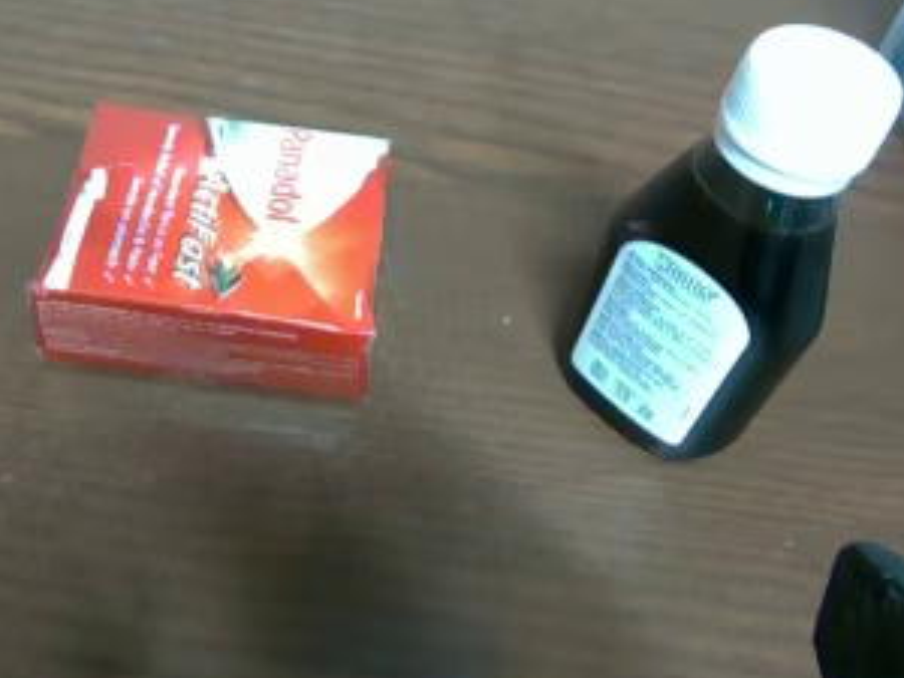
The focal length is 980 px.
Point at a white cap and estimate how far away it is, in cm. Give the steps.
Pixel: (812, 103)
Edge pixels: (768, 189), (844, 38)
Span in pixels = √((844 - 768)² + (189 - 38)²) = 169 px
True span ≈ 3.3 cm
Distance from the camera = focal length × true span / span in pixels = 980 × 3.3 / 169 = 19.1 cm
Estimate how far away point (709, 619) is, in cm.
22.8
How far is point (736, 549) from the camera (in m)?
0.240
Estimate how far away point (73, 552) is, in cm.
22.5
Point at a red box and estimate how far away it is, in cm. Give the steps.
Pixel: (209, 281)
Edge pixels: (62, 231), (376, 268)
Span in pixels = √((376 - 62)² + (268 - 231)²) = 316 px
True span ≈ 8.0 cm
Distance from the camera = focal length × true span / span in pixels = 980 × 8.0 / 316 = 24.8 cm
